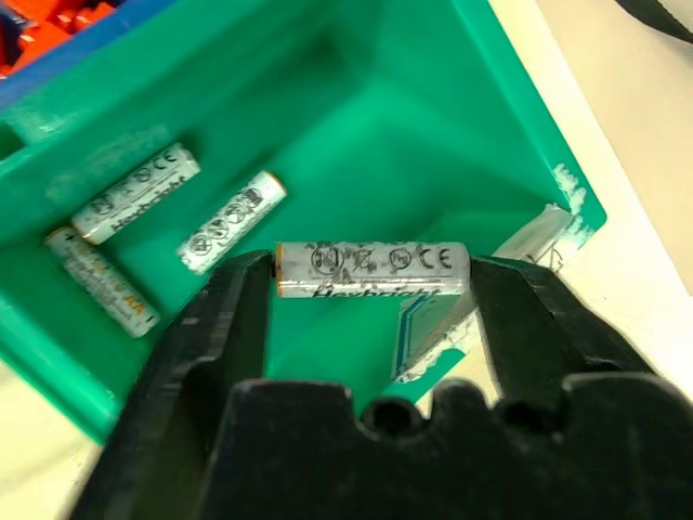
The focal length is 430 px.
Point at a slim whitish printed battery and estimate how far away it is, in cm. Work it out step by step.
Location: (314, 270)
Endpoints: (277, 270), (469, 266)
Apparent size = √((469 - 277)² + (270 - 266)²) = 192 px
Actual size ≈ 4.9 cm
Depth = focal length × actual size / apparent size = 430 × 4.9 / 192 = 11.0 cm
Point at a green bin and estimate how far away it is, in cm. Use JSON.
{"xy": [403, 125], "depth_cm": 18.2}
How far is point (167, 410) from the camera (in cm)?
6.4
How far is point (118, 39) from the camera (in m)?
0.10
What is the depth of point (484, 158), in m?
0.14
